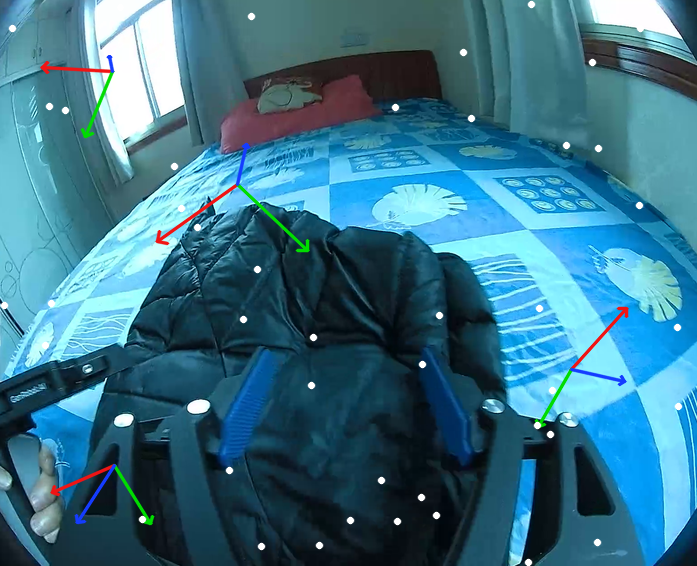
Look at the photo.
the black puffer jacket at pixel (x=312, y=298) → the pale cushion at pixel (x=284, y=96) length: 1381mm
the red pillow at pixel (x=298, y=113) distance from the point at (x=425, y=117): 597mm
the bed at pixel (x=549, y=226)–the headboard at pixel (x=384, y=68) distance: 1537mm
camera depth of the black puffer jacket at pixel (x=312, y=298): 153mm
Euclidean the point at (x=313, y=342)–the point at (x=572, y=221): 373mm
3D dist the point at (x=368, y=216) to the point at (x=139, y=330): 308mm
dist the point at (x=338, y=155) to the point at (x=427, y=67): 1245mm
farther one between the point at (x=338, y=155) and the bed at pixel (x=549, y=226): the point at (x=338, y=155)
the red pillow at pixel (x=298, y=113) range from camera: 1131mm
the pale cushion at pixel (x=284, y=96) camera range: 1120mm
